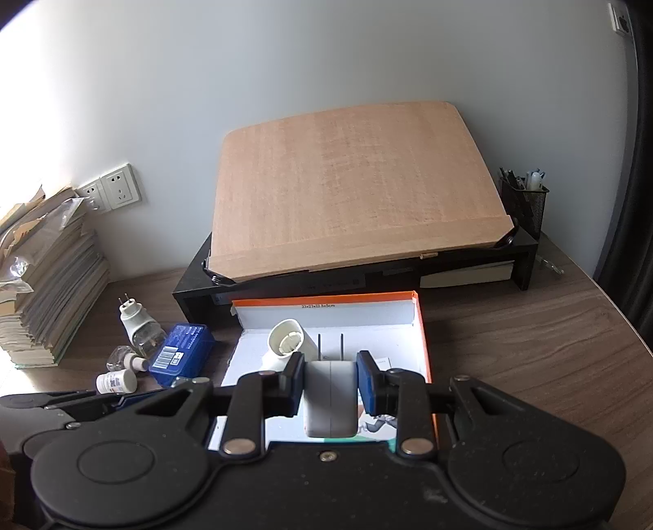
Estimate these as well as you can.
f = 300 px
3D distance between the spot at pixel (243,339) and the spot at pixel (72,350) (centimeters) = 39.2
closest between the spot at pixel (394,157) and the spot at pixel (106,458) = spot at pixel (106,458)
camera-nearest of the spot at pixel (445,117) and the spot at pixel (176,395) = spot at pixel (176,395)
